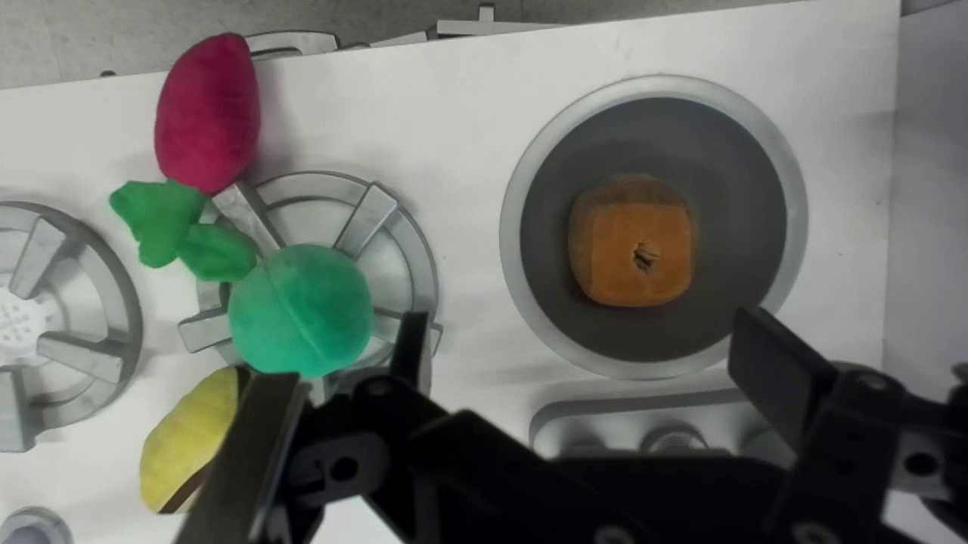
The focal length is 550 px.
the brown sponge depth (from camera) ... 299 millimetres
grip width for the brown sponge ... 67 millimetres
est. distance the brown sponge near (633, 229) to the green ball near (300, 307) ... 175 millimetres
